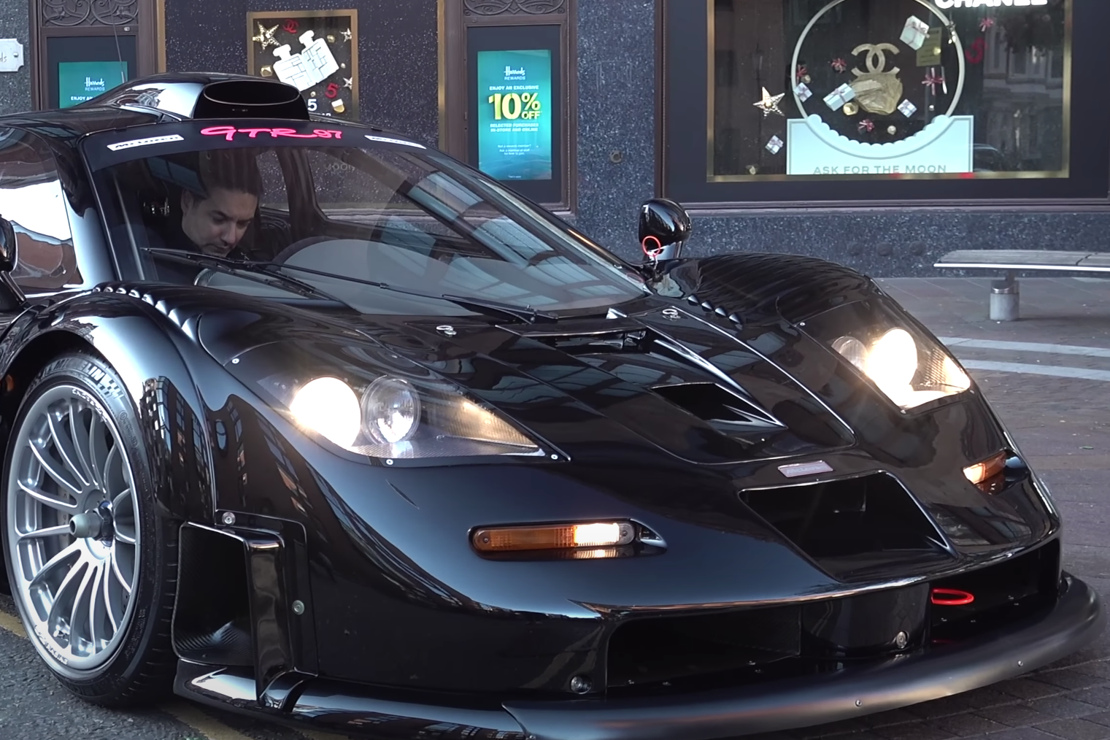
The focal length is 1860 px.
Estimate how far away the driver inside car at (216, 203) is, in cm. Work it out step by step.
Edge pixels: (234, 148), (208, 254)
Actual span ≈ 25.5 cm
Apparent span = √((234 - 208)² + (254 - 148)²) = 109 px
Depth = focal length × actual span / apparent span = 1860 × 25.5 / 109 = 435.1 cm
